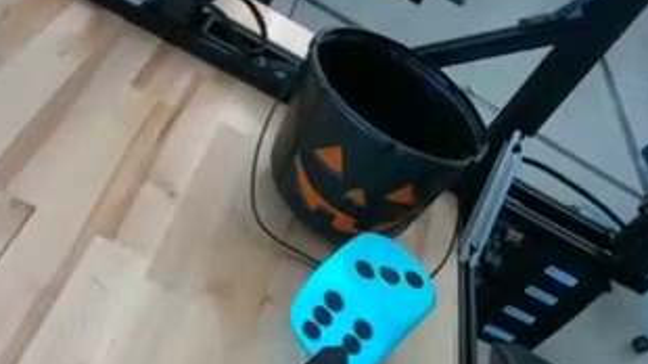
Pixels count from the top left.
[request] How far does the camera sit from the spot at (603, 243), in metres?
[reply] Around 0.84 m.
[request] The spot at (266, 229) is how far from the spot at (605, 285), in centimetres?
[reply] My estimate is 46 cm.
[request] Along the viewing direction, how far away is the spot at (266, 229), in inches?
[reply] It's about 23 in away.
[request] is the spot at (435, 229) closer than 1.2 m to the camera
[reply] yes
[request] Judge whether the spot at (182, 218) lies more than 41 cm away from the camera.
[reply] yes
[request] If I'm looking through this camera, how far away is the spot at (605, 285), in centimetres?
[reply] Looks like 81 cm.
